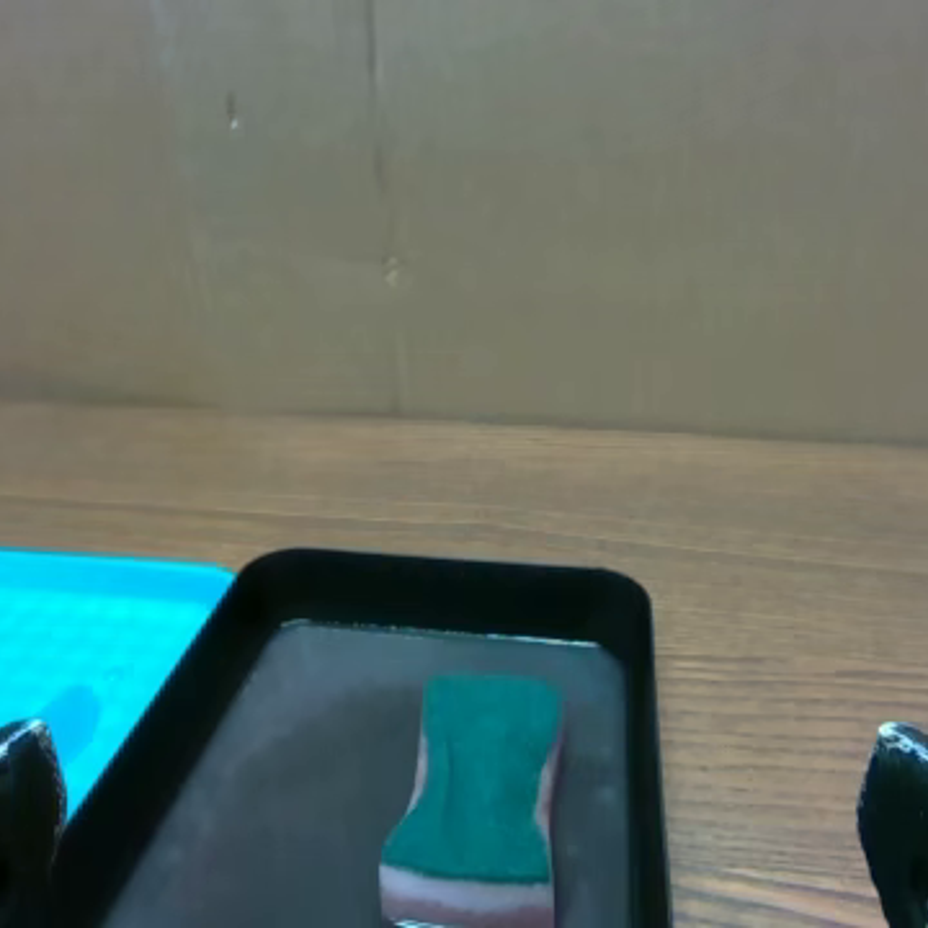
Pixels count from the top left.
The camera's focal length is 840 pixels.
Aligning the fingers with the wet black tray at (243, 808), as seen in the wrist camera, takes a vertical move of 176 millimeters down.
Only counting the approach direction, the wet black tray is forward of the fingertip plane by 157 millimeters.
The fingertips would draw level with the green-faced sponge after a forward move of 117 millimeters.
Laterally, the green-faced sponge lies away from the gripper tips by 3 millimeters to the right.
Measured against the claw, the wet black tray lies left.
